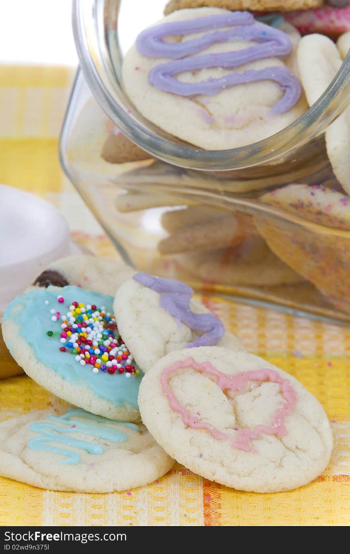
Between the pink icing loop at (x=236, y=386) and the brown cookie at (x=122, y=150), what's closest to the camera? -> pink icing loop
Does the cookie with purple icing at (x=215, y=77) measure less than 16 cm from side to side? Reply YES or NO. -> YES
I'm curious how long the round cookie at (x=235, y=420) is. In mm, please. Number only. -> 72
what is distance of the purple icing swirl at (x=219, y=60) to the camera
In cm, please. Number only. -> 47.5
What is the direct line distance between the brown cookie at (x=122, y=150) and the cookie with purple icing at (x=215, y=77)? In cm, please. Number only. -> 5.6
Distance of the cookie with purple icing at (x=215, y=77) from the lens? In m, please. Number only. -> 0.475
